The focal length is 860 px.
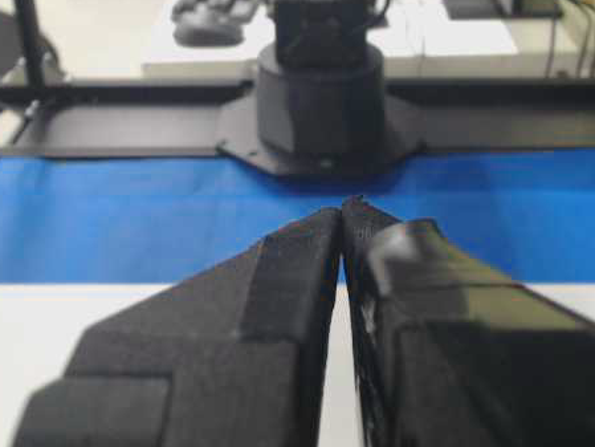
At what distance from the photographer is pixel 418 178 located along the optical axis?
772mm

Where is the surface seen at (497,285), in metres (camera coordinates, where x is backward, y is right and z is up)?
(-0.105, 0.024, -0.008)

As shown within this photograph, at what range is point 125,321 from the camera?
0.094 m

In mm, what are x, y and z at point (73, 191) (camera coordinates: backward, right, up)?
(-760, -196, 28)

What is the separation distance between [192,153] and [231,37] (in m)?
0.383

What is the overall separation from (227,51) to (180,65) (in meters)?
0.064

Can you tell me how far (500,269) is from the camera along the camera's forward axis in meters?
0.652

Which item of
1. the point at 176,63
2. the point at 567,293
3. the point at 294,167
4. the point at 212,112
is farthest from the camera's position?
the point at 176,63

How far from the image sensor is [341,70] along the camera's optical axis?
757 millimetres

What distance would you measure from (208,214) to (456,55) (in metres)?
0.563

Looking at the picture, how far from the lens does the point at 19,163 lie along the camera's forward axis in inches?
31.68

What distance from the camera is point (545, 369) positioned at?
81 mm

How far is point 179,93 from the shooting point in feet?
3.030

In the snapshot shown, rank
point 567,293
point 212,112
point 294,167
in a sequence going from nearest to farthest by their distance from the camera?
point 567,293, point 294,167, point 212,112

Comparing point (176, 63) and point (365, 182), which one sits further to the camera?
point (176, 63)

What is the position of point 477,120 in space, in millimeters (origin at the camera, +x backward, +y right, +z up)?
(-872, 183, 105)

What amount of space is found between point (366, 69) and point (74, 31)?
2.777m

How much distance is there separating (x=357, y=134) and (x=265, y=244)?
66.1 cm

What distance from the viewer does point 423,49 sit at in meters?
1.171

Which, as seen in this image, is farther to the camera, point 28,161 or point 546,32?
point 546,32

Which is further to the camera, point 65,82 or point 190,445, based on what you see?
point 65,82

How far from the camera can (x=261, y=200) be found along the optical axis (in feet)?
2.438
